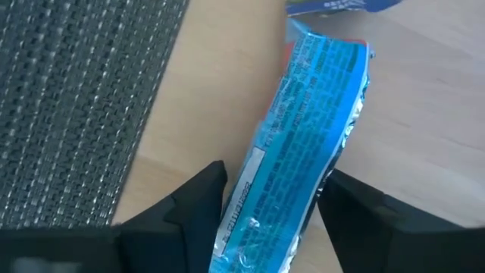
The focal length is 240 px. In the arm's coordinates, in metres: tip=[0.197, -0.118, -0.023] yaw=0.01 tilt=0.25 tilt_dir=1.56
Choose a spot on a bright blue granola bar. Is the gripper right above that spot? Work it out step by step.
Bright blue granola bar: pixel (311, 144)
Spot straight below the gripper: (267, 178)
Offset right in the picture ≈ 0.012 m
Offset up in the picture ≈ 0.019 m
Picture right, in the arm's axes = (cos(yaw), sin(yaw)) = (cos(0.01), sin(0.01)) = (1.000, 0.010)
Picture up, in the arm's axes = (-sin(yaw), cos(yaw)) = (-0.010, 1.000)
Move = offset right * picture right + offset up * picture up = 0.012 * (1.000, 0.010) + 0.019 * (-0.010, 1.000) = (0.012, 0.019) m
Target = tip + move = (0.197, -0.118) + (0.012, 0.019) = (0.209, -0.099) m
Length of the move = sqrt(0.012^2 + 0.019^2) = 0.022 m
Lined up (within 0.02 m)? 0.022 >= 0.02, so no
